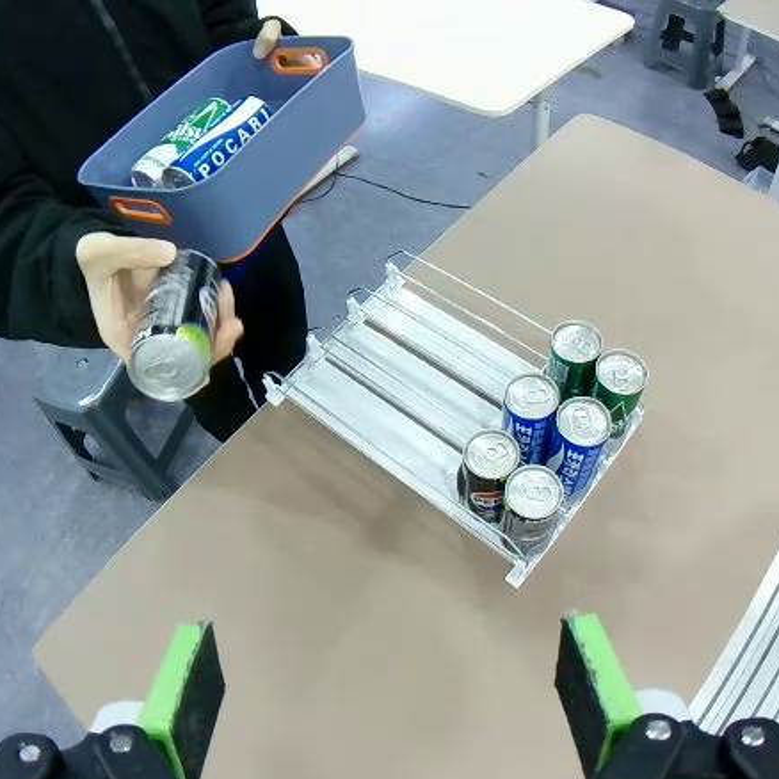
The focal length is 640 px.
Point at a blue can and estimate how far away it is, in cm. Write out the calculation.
Position in the image: (532, 392)
Endpoints: (504, 413), (553, 422)
Apparent size = √((553 − 504)² + (422 − 413)²) = 50 px
Real size ≈ 4.6 cm
Depth = focal length × real size / apparent size = 640 × 4.6 / 50 = 58.9 cm
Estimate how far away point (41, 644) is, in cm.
65.3
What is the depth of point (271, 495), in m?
0.719
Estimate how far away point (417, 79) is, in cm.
110.9
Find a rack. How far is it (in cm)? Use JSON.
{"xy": [409, 377], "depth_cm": 76.6}
